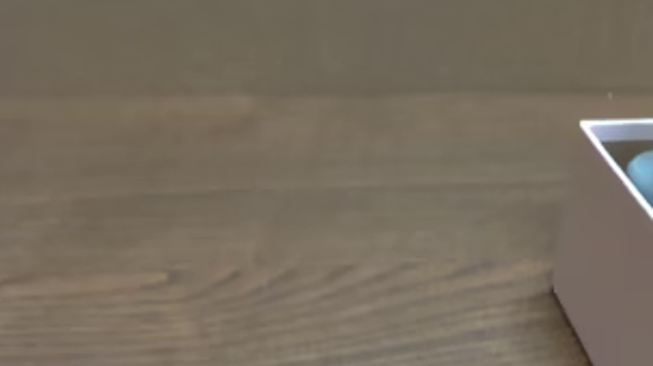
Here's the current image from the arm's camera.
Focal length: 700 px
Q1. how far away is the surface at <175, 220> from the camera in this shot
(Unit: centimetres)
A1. 45.0

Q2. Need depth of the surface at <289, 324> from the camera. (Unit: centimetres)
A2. 36.5

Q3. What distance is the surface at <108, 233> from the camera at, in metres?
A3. 0.441

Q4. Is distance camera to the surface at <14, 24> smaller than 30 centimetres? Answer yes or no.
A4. No.

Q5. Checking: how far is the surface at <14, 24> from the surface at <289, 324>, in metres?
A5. 0.369

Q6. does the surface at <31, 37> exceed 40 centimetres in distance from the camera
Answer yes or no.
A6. Yes.

